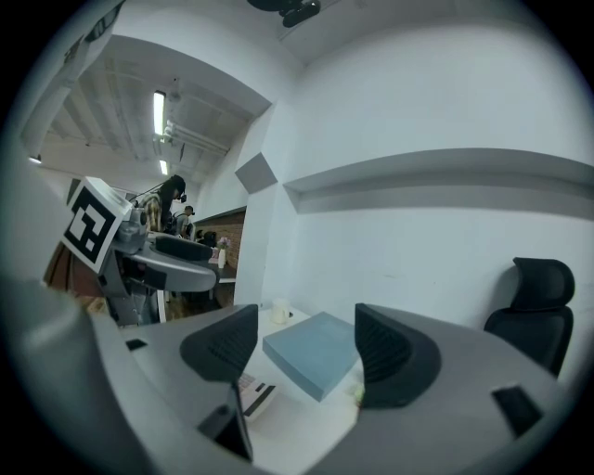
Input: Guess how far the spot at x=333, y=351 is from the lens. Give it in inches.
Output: Depth: 13.3 inches.
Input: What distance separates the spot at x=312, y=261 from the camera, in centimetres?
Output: That's 78.6 centimetres.
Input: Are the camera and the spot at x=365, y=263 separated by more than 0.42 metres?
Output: yep
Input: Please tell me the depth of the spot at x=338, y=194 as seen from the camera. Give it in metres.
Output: 0.733 metres or so.
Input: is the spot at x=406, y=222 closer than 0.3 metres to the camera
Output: nope
